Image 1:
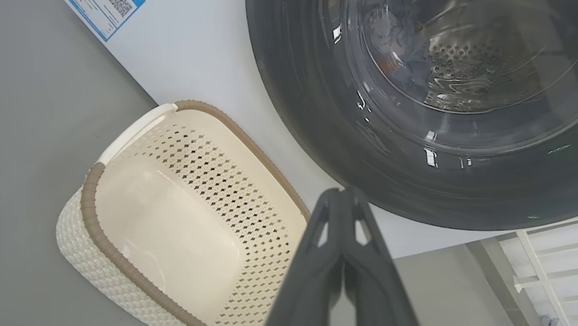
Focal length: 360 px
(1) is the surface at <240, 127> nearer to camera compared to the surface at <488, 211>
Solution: No
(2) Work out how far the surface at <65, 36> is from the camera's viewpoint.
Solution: 51.7 cm
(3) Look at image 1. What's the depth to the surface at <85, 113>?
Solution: 50.6 cm
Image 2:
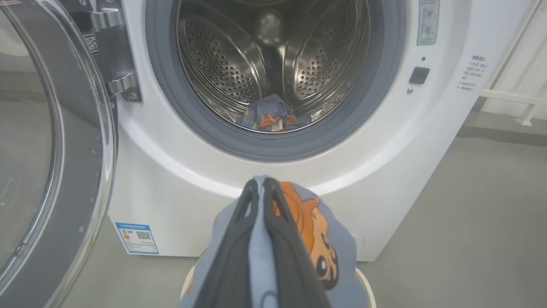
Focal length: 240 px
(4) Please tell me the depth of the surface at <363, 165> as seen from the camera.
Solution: 39.9 cm
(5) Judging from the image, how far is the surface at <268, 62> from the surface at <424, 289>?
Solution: 64.5 cm
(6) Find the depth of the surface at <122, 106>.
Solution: 31.5 cm
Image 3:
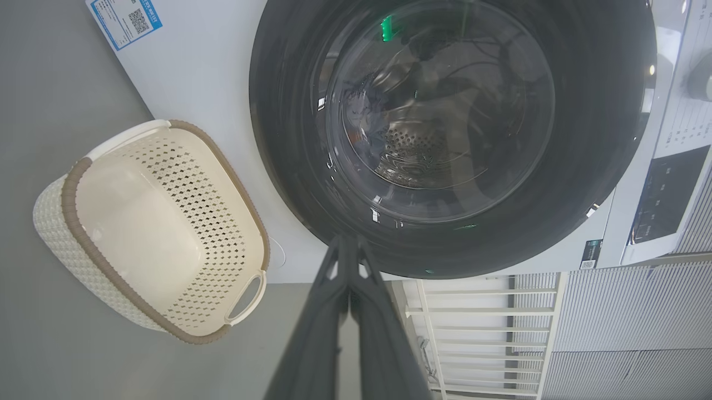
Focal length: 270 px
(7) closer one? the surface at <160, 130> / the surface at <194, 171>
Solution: The surface at <160, 130>
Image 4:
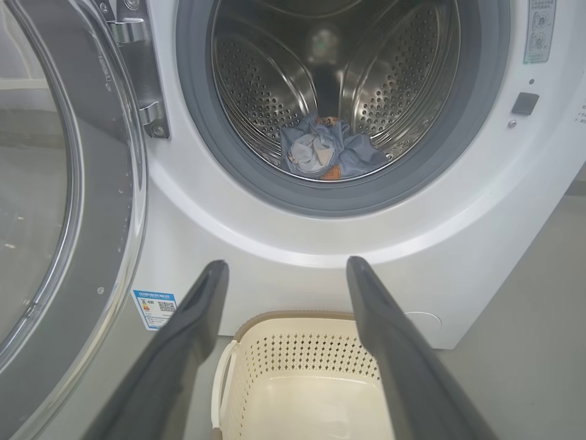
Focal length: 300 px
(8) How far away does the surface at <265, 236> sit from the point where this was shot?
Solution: 41.7 cm
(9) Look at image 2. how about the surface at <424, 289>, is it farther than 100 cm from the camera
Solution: No
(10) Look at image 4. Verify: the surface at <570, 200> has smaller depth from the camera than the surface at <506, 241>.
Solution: No
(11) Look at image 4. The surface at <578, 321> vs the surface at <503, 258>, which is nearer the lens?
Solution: The surface at <503, 258>
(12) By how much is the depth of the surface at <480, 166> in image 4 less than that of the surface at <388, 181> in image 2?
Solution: 6.3 cm
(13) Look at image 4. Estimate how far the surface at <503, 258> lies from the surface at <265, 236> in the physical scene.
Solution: 32.5 cm
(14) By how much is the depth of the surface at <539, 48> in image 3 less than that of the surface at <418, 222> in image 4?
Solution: 10.0 cm
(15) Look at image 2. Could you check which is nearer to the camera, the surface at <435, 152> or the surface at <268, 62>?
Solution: The surface at <435, 152>
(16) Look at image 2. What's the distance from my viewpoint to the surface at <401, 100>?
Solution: 33.6 cm
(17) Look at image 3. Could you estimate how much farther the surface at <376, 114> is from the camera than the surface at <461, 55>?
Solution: 6.5 cm
